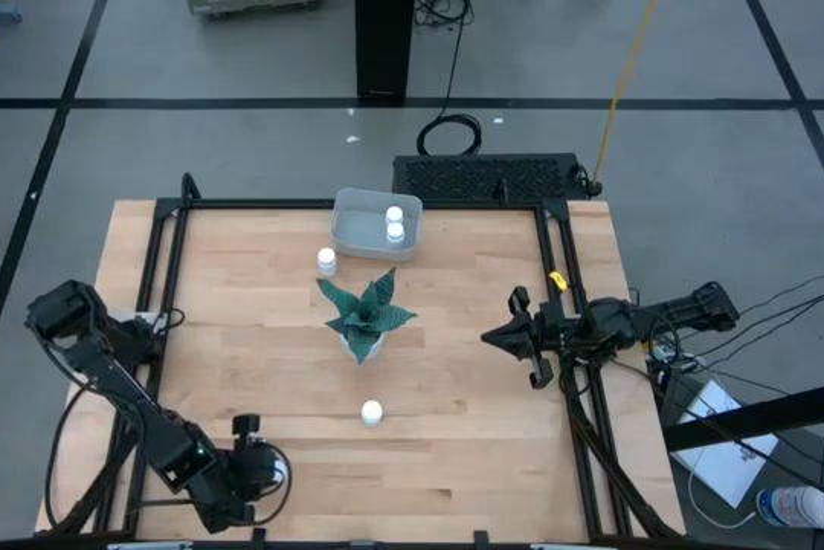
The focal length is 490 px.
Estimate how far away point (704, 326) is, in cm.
93.6
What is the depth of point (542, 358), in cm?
79.7
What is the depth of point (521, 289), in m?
0.877
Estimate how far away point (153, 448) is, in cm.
68.1
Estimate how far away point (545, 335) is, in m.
0.826
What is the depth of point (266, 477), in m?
0.768
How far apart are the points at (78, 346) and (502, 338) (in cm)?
65.1
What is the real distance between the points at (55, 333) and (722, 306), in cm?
109.0
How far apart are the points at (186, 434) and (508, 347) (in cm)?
54.5
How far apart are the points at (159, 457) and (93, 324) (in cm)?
20.7
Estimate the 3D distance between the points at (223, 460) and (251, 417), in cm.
9.3
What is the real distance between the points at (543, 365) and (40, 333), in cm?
74.8
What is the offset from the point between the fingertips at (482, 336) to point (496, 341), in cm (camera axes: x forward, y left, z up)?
-0.7, -2.2, -0.7
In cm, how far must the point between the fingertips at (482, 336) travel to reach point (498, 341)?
2.7
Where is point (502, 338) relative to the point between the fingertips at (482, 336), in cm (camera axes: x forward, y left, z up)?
-1.1, -3.1, -0.1
